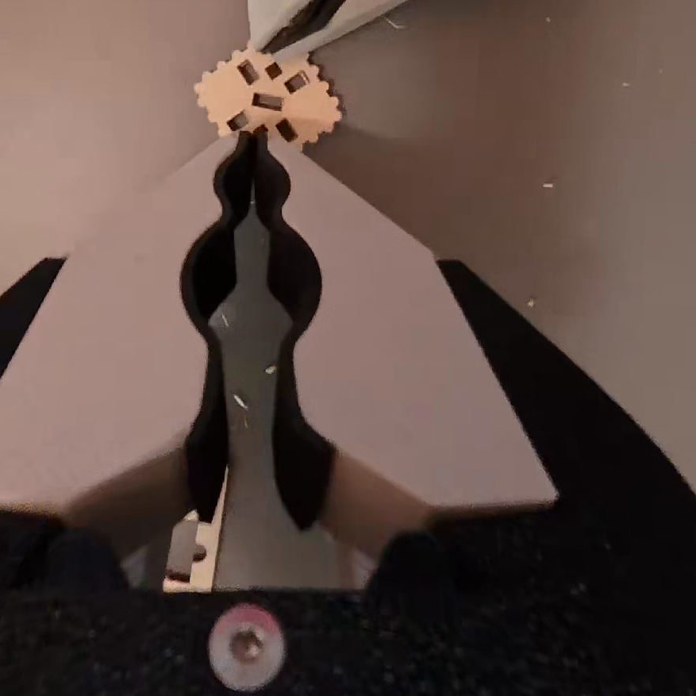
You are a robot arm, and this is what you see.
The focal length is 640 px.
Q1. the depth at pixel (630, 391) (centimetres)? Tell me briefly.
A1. The estimated depth of pixel (630, 391) from the camera is 18.9 centimetres.

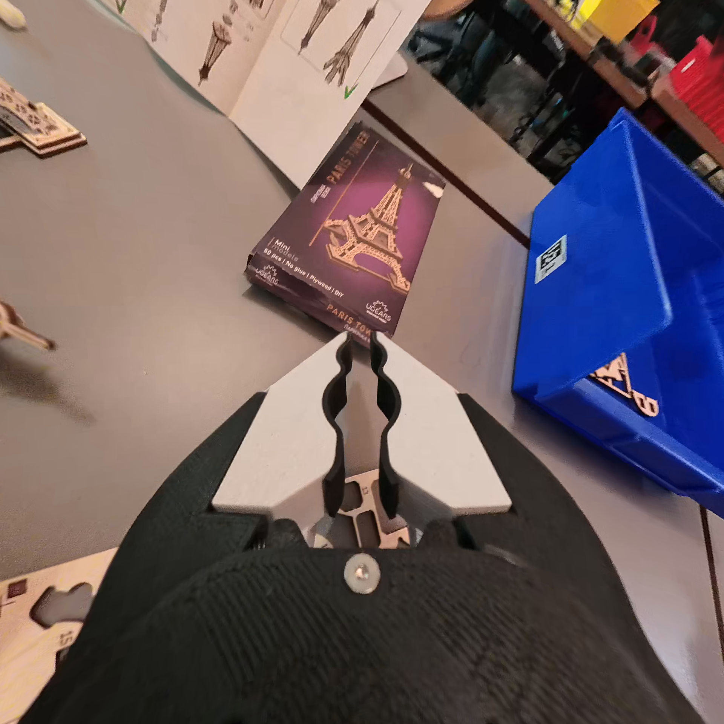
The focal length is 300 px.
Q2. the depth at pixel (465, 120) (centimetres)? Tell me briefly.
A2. The estimated depth of pixel (465, 120) from the camera is 38.2 centimetres.

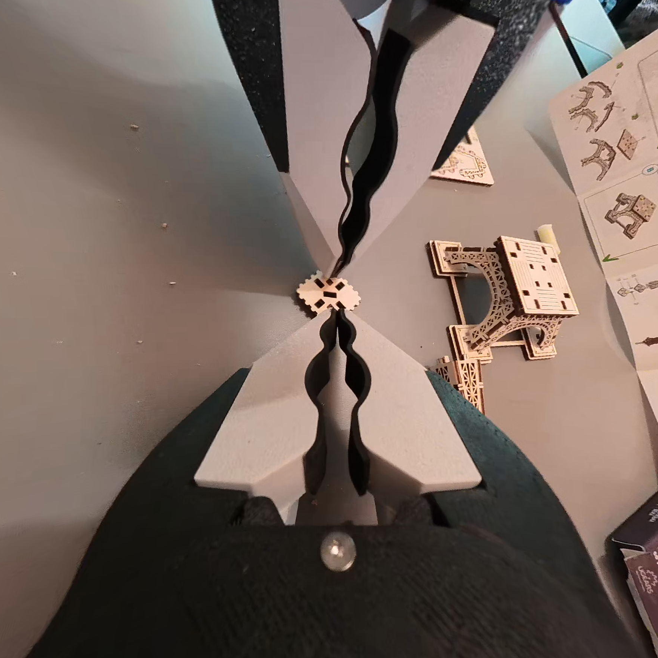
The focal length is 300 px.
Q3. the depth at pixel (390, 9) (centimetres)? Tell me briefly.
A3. The estimated depth of pixel (390, 9) from the camera is 10.2 centimetres.

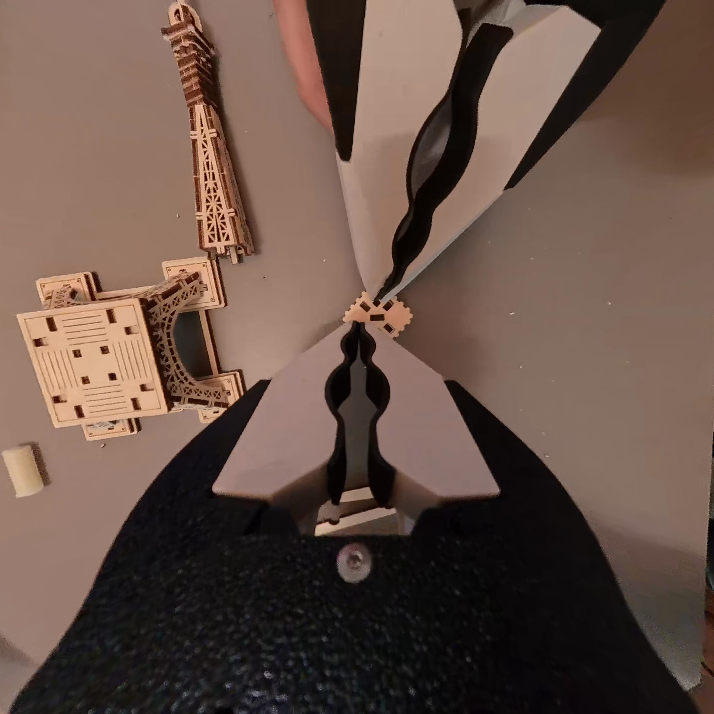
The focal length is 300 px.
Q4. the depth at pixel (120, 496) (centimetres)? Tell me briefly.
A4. The estimated depth of pixel (120, 496) from the camera is 16.7 centimetres.

